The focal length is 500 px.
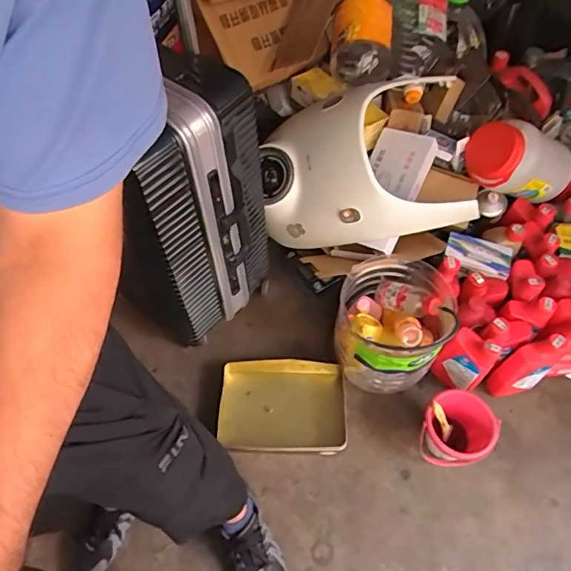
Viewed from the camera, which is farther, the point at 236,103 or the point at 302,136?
the point at 302,136

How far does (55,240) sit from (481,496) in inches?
47.77

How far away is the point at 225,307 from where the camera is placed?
4.163ft

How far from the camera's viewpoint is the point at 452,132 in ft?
4.36

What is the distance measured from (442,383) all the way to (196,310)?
0.66 meters

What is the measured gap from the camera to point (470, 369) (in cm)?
120.9

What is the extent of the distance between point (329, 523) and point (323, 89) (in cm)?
110.7

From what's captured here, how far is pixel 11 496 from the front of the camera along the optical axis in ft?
1.05

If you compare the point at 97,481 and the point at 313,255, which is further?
the point at 313,255

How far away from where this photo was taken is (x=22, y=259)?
0.32m

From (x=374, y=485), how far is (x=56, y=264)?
3.436 ft

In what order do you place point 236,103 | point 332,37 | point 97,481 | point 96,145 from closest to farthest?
1. point 96,145
2. point 97,481
3. point 236,103
4. point 332,37

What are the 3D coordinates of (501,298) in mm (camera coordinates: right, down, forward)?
(545, 32, 1271)

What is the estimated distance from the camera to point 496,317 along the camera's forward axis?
1211 mm

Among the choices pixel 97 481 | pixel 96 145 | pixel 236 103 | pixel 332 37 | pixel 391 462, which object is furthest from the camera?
pixel 332 37

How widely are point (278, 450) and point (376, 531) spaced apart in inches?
11.10

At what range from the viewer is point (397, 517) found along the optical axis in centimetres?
115.6

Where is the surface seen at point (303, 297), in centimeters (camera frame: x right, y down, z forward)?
(5.0, 3.3, 142.1)

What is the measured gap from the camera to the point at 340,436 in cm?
121.9

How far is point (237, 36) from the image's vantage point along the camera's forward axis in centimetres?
133.1

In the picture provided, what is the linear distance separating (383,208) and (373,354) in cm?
33.1

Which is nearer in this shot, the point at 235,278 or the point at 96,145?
the point at 96,145

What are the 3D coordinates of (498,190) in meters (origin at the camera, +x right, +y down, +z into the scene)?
(0.559, -0.249, 1.325)
